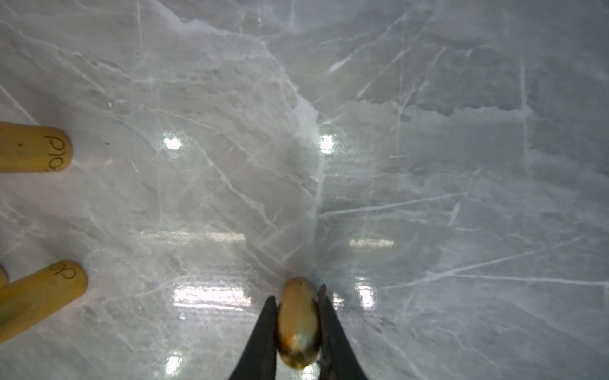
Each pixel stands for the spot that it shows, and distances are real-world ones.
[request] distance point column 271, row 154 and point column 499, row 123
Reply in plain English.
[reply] 108 millimeters or so.
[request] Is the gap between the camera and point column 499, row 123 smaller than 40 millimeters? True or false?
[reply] False.
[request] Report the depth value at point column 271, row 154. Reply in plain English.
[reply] The depth is 101 millimeters.
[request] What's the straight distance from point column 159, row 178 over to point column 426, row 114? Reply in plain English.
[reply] 129 millimeters
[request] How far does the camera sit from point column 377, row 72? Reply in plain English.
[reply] The camera is 97 millimeters from point column 377, row 72.
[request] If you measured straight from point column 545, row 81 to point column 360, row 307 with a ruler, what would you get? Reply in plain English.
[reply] About 131 millimeters.
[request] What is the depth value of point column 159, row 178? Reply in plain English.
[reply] Somewhere near 102 millimeters.
